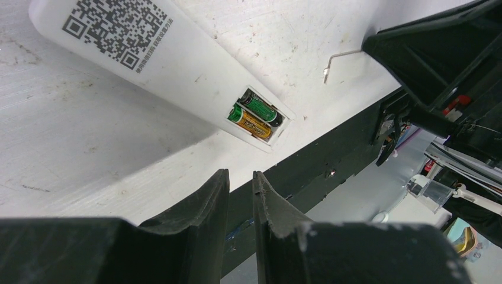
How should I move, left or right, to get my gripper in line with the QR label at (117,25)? Left, judging by the image.
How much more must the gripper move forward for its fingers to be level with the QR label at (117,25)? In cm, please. That'd be 0.7 cm.
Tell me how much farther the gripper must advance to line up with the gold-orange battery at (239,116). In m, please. It's 0.027 m.
